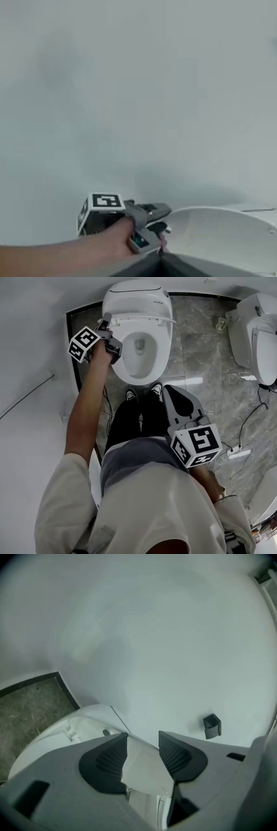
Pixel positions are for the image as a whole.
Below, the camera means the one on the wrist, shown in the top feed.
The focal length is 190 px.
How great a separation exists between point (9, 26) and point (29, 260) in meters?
1.161

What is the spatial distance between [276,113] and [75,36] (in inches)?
34.18

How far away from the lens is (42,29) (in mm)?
847

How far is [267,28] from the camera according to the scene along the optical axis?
522 millimetres

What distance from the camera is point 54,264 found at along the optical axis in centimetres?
20.8

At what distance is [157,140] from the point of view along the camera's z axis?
0.838 metres

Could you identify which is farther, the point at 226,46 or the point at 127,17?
the point at 127,17

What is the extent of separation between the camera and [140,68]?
749mm

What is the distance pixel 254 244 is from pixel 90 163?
0.863 metres

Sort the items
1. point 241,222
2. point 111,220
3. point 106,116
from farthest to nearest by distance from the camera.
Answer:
point 106,116, point 241,222, point 111,220

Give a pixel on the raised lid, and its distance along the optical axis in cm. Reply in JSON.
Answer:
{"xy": [240, 239], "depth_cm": 51.9}

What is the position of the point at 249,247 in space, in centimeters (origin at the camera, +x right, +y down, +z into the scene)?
(35.2, 34.5, 49.9)

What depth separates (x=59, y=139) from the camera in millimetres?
1028

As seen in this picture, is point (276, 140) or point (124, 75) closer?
point (276, 140)

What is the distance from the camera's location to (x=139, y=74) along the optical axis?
0.761 m

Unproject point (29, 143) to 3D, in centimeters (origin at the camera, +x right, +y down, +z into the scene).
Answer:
(-57.0, 1.8, 96.4)

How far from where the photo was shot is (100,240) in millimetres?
265

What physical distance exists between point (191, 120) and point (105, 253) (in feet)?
1.990
